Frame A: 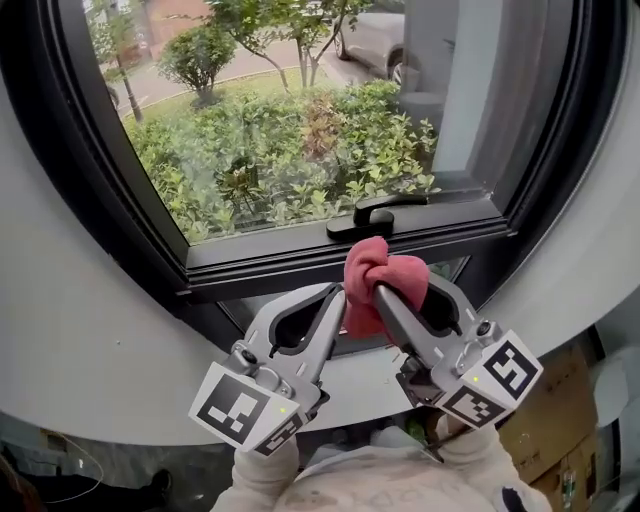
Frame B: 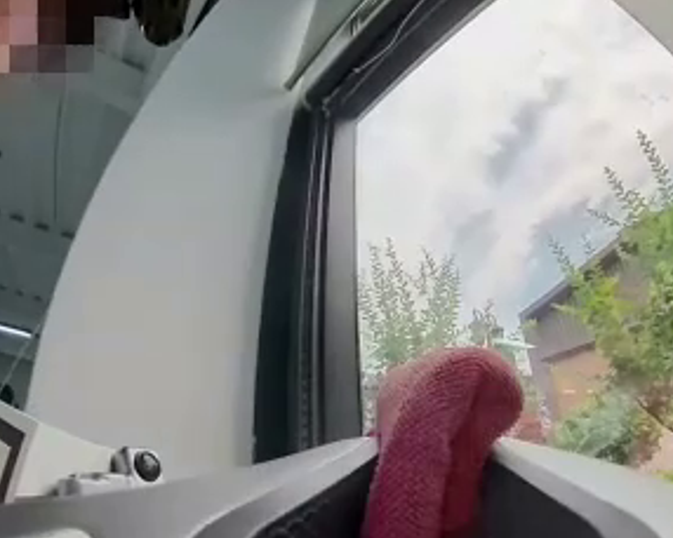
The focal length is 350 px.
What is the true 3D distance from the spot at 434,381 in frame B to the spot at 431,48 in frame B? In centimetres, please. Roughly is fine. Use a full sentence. The real-world distance between the spot at 434,381 in frame B and the spot at 431,48 in frame B is approximately 66 cm.
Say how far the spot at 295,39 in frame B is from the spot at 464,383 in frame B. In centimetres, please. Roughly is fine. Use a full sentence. distance from the spot at 295,39 in frame B to the spot at 464,383 in frame B is roughly 95 cm
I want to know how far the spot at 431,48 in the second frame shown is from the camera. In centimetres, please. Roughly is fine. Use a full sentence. The spot at 431,48 in the second frame shown appears at a camera distance of 57 cm.
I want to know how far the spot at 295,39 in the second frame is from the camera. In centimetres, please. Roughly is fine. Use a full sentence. By my estimate, the spot at 295,39 in the second frame is 81 cm from the camera.
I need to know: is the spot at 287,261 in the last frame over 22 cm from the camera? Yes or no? Yes.
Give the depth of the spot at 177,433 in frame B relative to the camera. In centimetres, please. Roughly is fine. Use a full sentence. The depth of the spot at 177,433 in frame B is 36 cm.
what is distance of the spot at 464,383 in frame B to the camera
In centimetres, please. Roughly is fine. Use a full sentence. The picture puts the spot at 464,383 in frame B at a depth of 8 cm.
